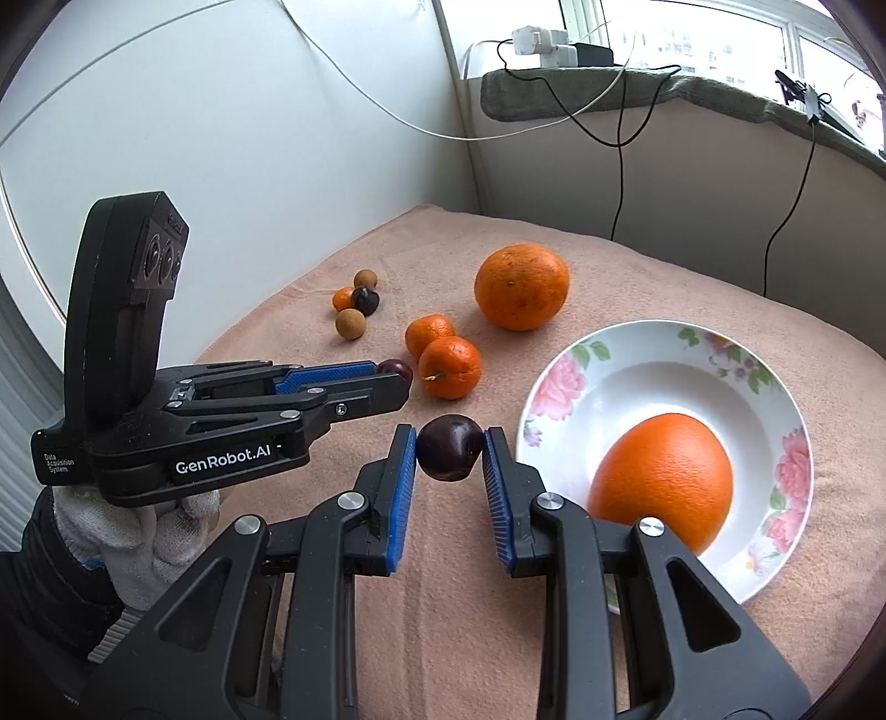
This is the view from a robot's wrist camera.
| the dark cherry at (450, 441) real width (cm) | 2.1 |
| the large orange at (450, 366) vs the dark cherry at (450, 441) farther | large orange |
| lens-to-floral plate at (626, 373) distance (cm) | 18.9 |
